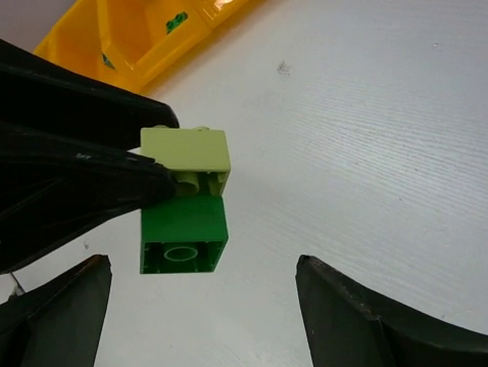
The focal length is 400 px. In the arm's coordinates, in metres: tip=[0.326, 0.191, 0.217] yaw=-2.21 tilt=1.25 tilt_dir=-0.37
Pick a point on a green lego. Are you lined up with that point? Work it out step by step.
Green lego: pixel (183, 229)
Going straight down, the gripper lands at: (215, 265)
Offset right in the image ≈ 0.000 m
Offset up in the image ≈ 0.011 m
Image right, in the arm's axes = (cos(yaw), sin(yaw)) = (cos(-2.21), sin(-2.21)) = (-0.597, -0.803)
Image up, in the arm's axes = (-sin(yaw), cos(yaw)) = (0.803, -0.597)
Move = offset right × image right + offset up × image up = 0.000 × (-0.597, -0.803) + 0.011 × (0.803, -0.597) = (0.009, -0.007) m
New position = tip + move = (0.326, 0.191) + (0.009, -0.007) = (0.335, 0.184) m
Length of the move = √(0.009² + (-0.007)²) = 0.011 m
Lined up (within 0.02 m)? 0.011 < 0.02, so yes
